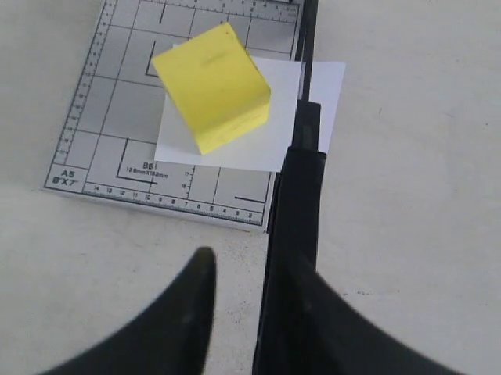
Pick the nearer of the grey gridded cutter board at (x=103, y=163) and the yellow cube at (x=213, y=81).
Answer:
yellow cube
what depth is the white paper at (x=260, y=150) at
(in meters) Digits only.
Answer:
0.305
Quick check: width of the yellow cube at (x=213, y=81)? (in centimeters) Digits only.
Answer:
5.9
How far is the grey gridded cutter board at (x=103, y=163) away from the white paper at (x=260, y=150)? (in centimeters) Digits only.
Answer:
12.3
